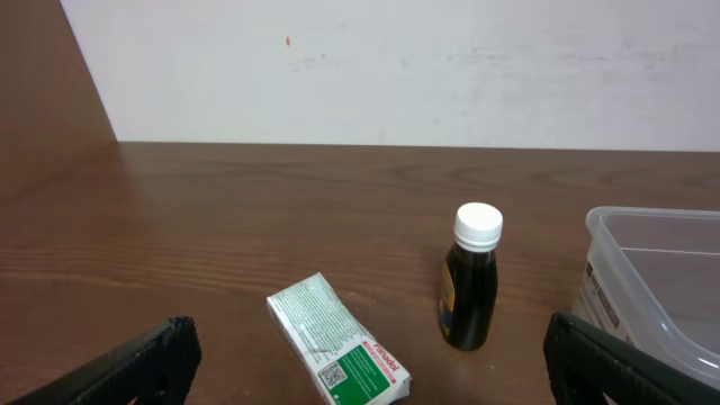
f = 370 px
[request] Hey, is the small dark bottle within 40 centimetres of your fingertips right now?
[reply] Yes
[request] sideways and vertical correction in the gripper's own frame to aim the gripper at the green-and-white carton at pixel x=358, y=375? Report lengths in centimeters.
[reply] 0.2 to the left and 12.6 down
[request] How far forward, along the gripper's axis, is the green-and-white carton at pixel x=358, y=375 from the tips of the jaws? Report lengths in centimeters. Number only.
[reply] 8.8
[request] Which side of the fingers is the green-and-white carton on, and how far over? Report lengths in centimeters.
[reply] 0.2 to the left
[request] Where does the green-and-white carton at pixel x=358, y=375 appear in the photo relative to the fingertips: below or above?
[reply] Below
